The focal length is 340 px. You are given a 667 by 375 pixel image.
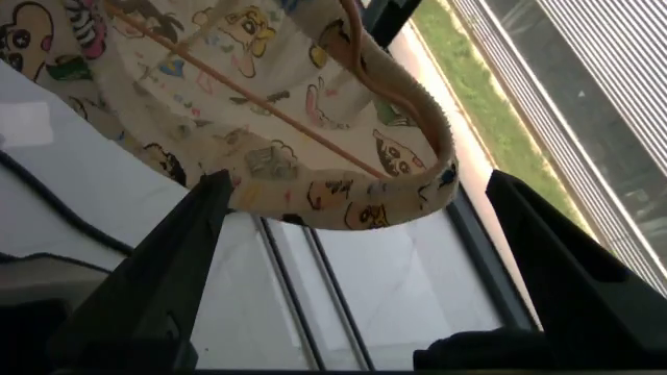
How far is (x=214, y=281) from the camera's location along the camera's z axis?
85.0 cm

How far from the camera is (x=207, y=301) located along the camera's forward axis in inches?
32.64

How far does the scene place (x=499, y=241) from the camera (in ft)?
3.783

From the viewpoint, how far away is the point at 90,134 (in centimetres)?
86.0
